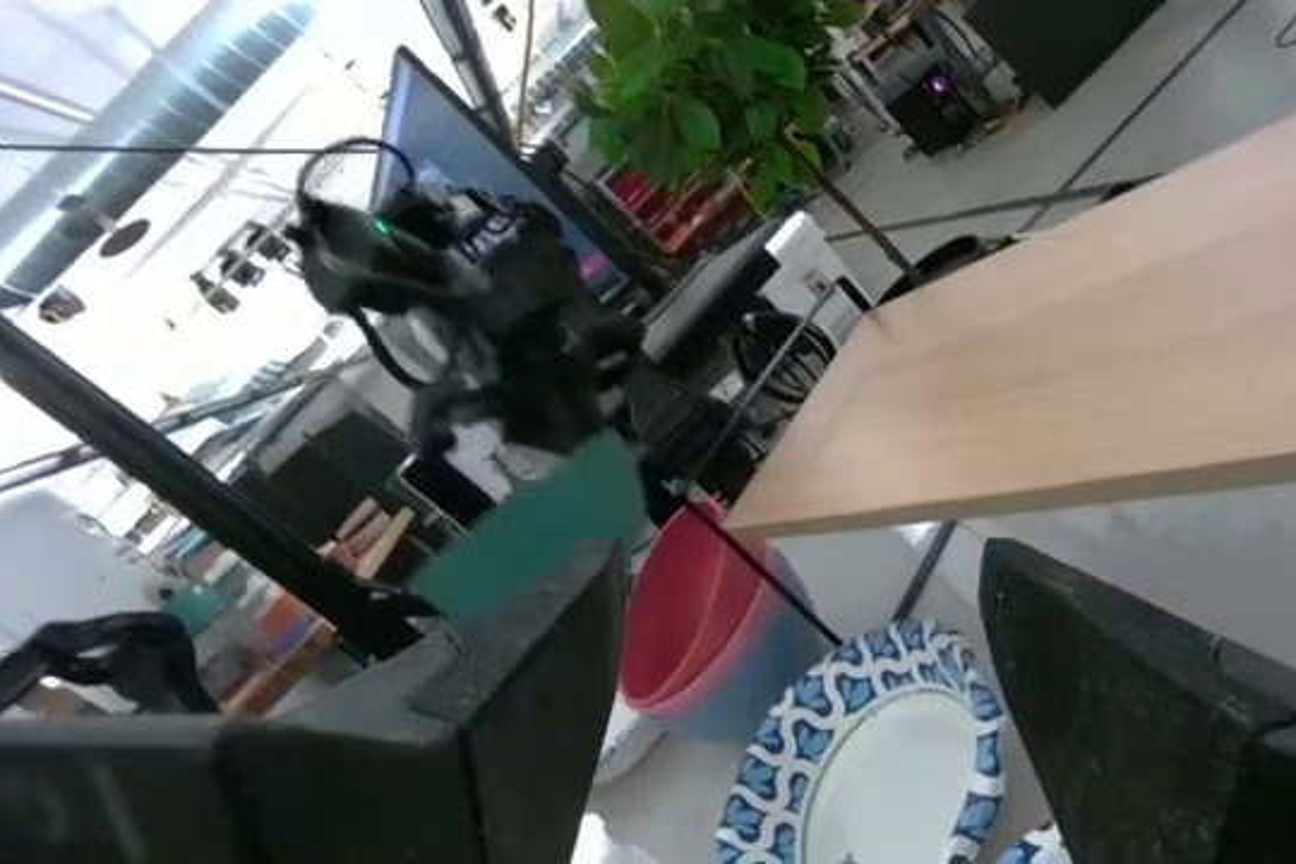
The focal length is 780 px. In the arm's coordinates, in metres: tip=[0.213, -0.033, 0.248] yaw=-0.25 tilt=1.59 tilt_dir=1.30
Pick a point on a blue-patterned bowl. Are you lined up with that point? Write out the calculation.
Blue-patterned bowl: at (867, 788)
Spot straight below the gripper: below the image
Offset right in the image ≈ -0.150 m
Offset up in the image ≈ 0.247 m
Image right, in the arm's axes = (cos(yaw), sin(yaw)) = (cos(-0.25), sin(-0.25)) = (0.969, -0.247)
Image up, in the arm's axes = (-sin(yaw), cos(yaw)) = (0.247, 0.969)
Move = offset right × image right + offset up × image up = -0.150 × (0.969, -0.247) + 0.247 × (0.247, 0.969) = (-0.084, 0.276) m
Goal = tip + move = (0.213, -0.033) + (-0.084, 0.276) = (0.129, 0.243) m
Length of the move = √((-0.084)² + 0.276²) = 0.288 m
Lined up (within 0.02 m)? 0.288 ≥ 0.02, so no
